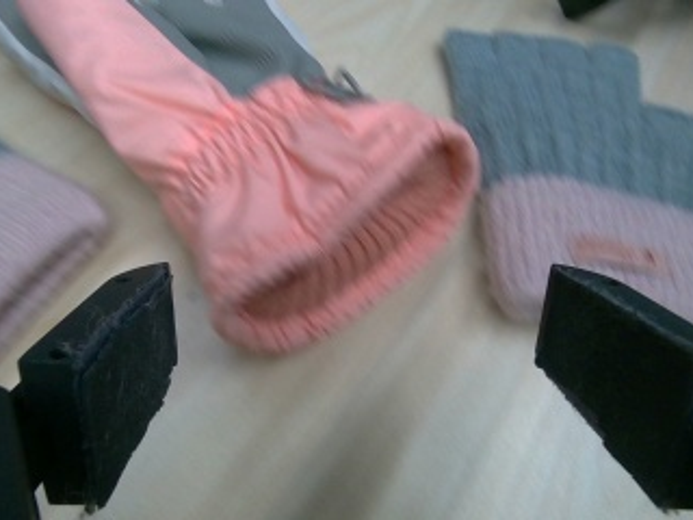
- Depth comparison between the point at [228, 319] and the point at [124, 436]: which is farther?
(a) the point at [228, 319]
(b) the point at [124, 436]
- (a) the point at [228, 319]
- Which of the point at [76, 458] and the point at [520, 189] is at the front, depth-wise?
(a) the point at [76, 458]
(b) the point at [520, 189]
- (a) the point at [76, 458]
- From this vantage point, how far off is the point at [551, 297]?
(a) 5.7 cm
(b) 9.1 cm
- (b) 9.1 cm
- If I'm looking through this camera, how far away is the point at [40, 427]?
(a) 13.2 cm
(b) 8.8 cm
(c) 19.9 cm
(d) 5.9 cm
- (d) 5.9 cm
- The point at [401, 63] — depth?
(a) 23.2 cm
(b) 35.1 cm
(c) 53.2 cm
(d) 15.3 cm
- (a) 23.2 cm
